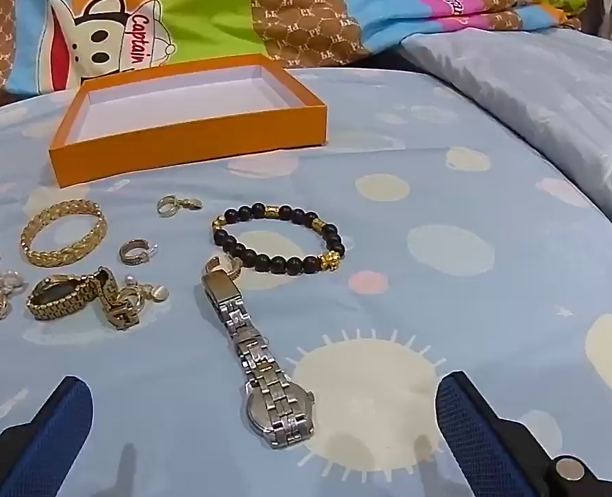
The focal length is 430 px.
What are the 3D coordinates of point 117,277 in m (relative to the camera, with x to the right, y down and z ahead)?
(-0.096, 0.015, 0.204)

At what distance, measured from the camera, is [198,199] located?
260 millimetres

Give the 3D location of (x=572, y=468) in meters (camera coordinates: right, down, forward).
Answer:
(0.055, 0.043, 0.066)

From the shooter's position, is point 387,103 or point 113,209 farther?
point 387,103

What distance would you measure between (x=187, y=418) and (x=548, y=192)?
0.28 m

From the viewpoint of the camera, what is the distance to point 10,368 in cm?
15.5

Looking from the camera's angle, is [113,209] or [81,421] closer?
[81,421]

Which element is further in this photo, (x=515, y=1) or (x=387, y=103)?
(x=515, y=1)

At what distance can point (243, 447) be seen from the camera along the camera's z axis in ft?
0.45

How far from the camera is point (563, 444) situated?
0.13m

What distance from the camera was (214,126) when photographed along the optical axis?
28.9cm

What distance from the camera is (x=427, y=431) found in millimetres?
143

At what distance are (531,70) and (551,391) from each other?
44.0cm

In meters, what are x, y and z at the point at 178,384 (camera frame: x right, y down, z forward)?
(-0.050, 0.054, 0.157)

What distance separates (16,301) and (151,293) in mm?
80

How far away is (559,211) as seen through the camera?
26.1 centimetres

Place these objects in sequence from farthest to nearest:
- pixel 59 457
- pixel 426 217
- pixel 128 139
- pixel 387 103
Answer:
pixel 387 103, pixel 128 139, pixel 426 217, pixel 59 457

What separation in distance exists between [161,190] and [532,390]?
24.3 cm

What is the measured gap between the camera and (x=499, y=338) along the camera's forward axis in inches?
6.92

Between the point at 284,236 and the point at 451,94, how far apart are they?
0.33 metres

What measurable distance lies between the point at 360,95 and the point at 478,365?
12.92 inches

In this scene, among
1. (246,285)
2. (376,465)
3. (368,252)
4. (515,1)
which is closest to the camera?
(376,465)

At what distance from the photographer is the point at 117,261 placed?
21.4 cm
